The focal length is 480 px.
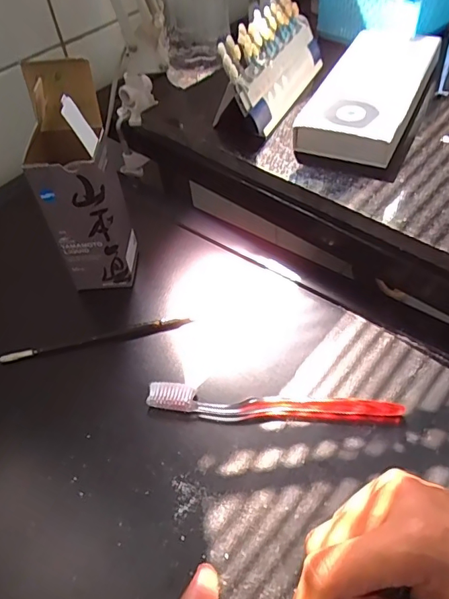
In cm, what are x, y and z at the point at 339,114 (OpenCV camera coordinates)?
(10.6, -17.1, 44.3)

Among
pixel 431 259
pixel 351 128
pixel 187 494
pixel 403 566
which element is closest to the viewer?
pixel 403 566

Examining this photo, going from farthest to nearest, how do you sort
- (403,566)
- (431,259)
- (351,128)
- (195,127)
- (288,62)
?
(195,127)
(288,62)
(351,128)
(431,259)
(403,566)

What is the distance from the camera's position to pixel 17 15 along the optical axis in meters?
0.65

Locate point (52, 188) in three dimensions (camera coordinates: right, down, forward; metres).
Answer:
(-0.134, -0.087, 0.373)

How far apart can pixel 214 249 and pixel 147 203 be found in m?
0.10

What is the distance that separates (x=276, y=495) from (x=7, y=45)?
2.404ft

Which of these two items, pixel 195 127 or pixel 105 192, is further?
pixel 195 127

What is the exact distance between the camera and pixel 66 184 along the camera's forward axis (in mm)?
370

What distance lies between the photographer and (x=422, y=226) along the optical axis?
375 millimetres

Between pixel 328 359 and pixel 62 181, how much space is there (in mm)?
253

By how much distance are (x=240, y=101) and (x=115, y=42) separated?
21.3cm

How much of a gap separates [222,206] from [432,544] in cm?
36.6

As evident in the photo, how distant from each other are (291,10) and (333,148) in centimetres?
17.5

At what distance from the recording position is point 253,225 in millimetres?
485

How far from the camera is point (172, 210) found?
1.755 ft

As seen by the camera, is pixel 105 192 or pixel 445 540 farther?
pixel 105 192

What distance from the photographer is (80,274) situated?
1.454 ft

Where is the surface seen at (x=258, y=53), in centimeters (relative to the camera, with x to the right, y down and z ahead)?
(3.3, -23.7, 46.4)

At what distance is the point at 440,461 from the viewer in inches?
13.03

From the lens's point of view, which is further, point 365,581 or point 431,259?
point 431,259

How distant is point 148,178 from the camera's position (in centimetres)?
58.1

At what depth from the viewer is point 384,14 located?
1.774ft
